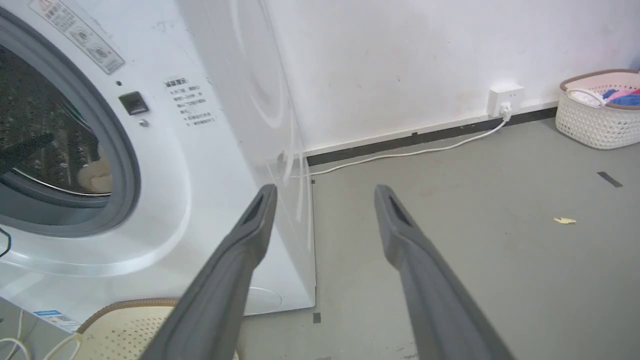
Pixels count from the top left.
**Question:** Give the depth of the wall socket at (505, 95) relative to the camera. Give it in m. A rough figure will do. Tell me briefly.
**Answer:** About 0.77m.

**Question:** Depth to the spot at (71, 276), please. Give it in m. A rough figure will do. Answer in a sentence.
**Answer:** The camera is 0.41m from the spot at (71, 276).

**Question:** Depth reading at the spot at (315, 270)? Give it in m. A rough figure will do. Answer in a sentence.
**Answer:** Its depth is about 0.60m.

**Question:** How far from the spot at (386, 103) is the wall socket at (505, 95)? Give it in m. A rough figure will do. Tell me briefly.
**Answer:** Just about 0.39m.

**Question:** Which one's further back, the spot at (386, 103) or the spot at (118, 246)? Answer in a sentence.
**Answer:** I think the spot at (386, 103).

